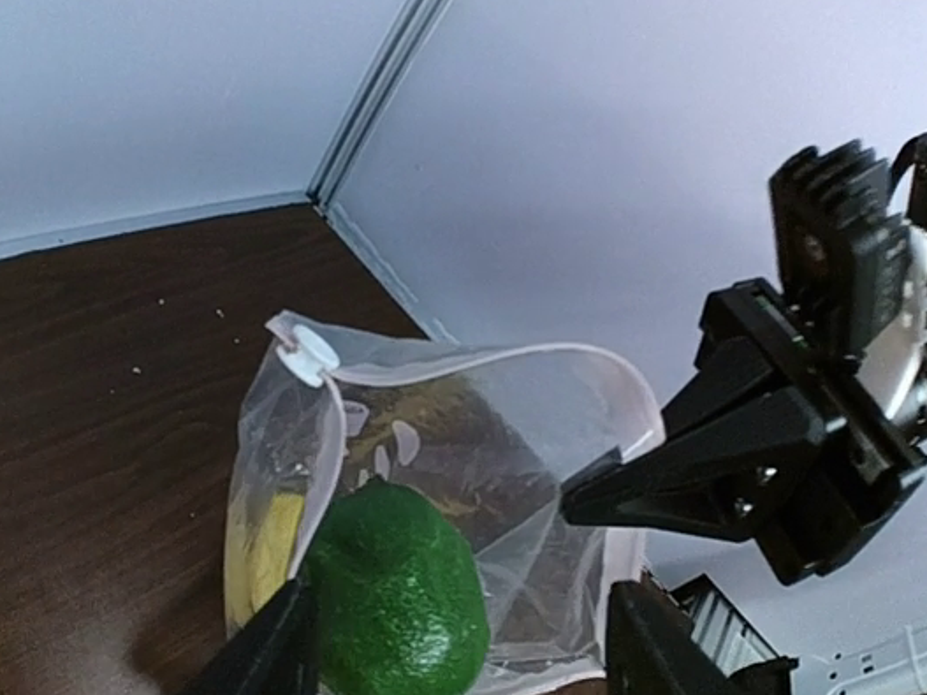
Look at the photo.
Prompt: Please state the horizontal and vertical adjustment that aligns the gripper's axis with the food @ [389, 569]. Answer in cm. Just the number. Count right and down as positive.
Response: (-2.2, 5.7)

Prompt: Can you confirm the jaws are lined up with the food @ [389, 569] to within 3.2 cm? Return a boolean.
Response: False

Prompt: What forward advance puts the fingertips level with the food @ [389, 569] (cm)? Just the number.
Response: 5.7

